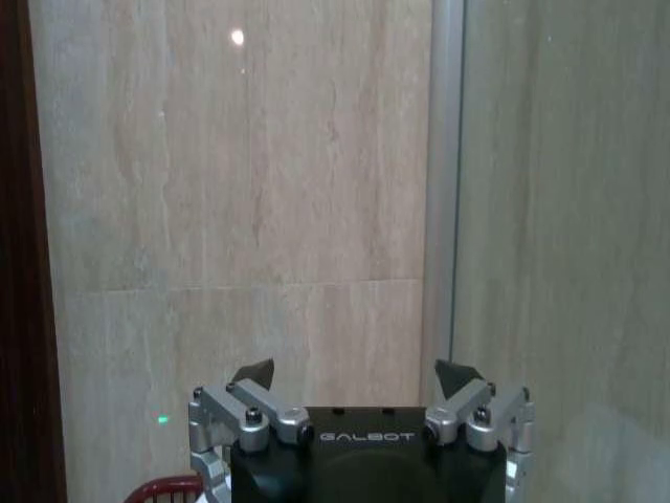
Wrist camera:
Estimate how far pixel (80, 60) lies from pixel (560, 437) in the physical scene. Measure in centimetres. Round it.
62 cm.
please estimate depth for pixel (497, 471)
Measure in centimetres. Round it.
12 cm.
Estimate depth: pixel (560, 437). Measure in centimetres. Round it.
33 cm.
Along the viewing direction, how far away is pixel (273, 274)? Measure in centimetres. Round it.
48 cm.
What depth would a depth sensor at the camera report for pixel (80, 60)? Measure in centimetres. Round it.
40 cm.
